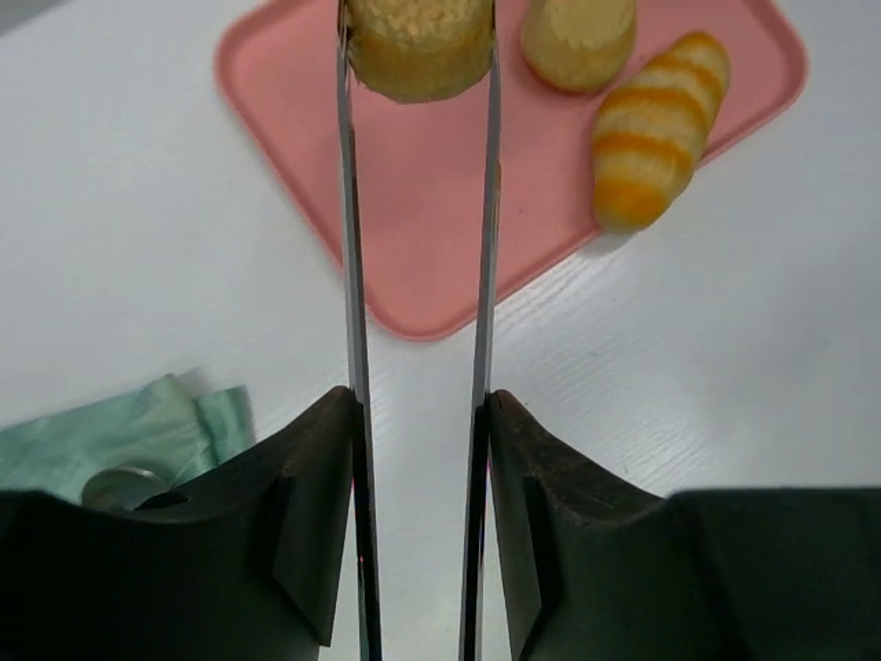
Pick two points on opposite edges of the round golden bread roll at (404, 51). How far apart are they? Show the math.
True size ≈ 4.3 cm
Edge pixels: (350, 51), (490, 51)
Apparent size = 490 - 350 = 140 px
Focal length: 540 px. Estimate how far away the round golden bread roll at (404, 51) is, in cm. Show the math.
Distance = focal length · true size / apparent size = 540 · 4.3 / 140 = 16.6 cm
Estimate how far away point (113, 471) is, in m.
0.272
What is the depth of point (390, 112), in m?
0.317
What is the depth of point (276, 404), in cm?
30.2
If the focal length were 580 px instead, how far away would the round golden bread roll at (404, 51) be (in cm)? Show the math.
Distance = focal length · true size / apparent size = 580 · 4.3 / 140 = 17.8 cm
